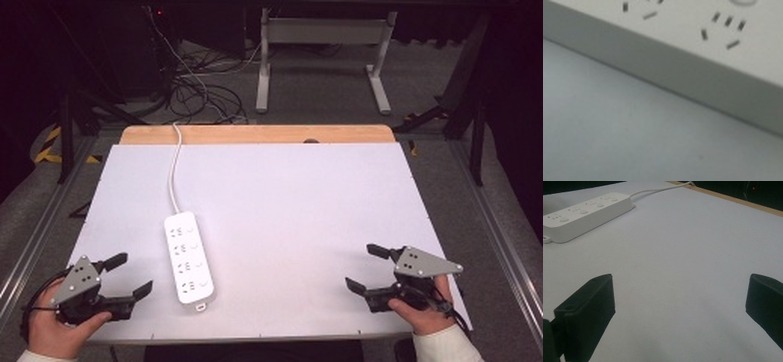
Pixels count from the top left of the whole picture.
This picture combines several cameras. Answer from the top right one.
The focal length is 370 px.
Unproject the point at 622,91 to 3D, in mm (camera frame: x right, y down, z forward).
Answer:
(-21, 0, 184)

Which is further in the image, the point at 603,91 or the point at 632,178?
the point at 603,91

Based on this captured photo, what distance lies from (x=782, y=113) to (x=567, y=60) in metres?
0.110

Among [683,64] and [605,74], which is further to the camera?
[605,74]

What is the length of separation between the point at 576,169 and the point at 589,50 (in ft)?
0.219

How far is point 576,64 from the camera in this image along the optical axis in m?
0.194

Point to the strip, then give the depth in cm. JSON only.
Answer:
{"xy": [683, 28], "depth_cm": 17.3}

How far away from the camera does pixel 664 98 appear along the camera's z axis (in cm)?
18.4

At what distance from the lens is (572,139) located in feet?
0.540

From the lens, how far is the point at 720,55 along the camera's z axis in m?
0.163

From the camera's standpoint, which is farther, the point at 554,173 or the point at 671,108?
the point at 671,108

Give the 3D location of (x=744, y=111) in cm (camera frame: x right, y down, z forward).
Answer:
(3.7, 0.9, 17.4)

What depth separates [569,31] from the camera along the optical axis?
190mm

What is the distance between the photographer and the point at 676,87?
0.183m

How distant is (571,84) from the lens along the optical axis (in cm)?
18.5

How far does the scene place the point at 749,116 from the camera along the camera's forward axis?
0.572 ft

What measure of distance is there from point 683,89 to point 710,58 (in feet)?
0.087

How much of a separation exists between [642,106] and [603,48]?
0.121 ft
